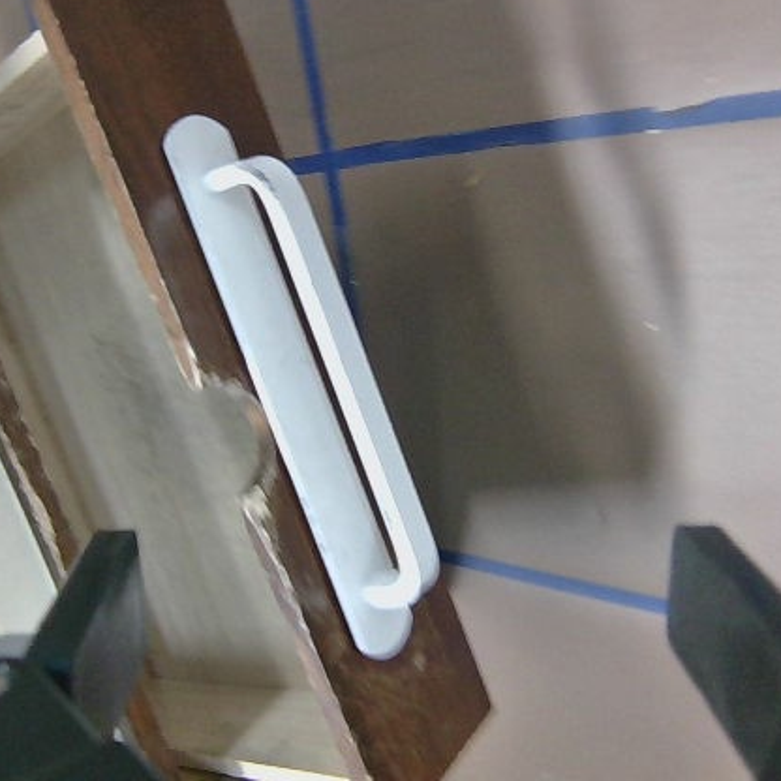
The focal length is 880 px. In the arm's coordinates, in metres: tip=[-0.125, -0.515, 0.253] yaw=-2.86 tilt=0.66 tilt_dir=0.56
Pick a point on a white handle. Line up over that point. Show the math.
White handle: pixel (376, 592)
Going straight down, the gripper lands at: (767, 233)
Gap right in the picture ≈ -0.069 m
Gap up in the picture ≈ -0.097 m
Picture right, in the arm's axes = (cos(yaw), sin(yaw)) = (cos(-2.86), sin(-2.86)) = (-0.961, -0.278)
Picture up, in the arm's axes = (-sin(yaw), cos(yaw)) = (0.278, -0.961)
Move = gap right × picture right + gap up × picture up = -0.069 × (-0.961, -0.278) + (-0.097) × (0.278, -0.961) = (0.039, 0.112) m
Target = tip + move = (-0.125, -0.515) + (0.039, 0.112) = (-0.086, -0.403) m
Length of the move = √(0.039² + 0.112²) = 0.119 m
Lined up before moving (within 0.02 m)? 0.119 ≥ 0.02, so no
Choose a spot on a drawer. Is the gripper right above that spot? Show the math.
Drawer: pixel (30, 181)
Going straight down, the gripper lands at: (767, 233)
Gap right in the picture ≈ -0.258 m
Gap up in the picture ≈ 0.018 m
Picture right, in the arm's axes = (cos(yaw), sin(yaw)) = (cos(-2.86), sin(-2.86)) = (-0.961, -0.278)
Picture up, in the arm's axes = (-sin(yaw), cos(yaw)) = (0.278, -0.961)
Move = gap right × picture right + gap up × picture up = -0.258 × (-0.961, -0.278) + 0.018 × (0.278, -0.961) = (0.253, 0.054) m
Target = tip + move = (-0.125, -0.515) + (0.253, 0.054) = (0.128, -0.461) m
Length of the move = √(0.253² + 0.054²) = 0.259 m
Lined up (within 0.02 m)? 0.259 ≥ 0.02, so no
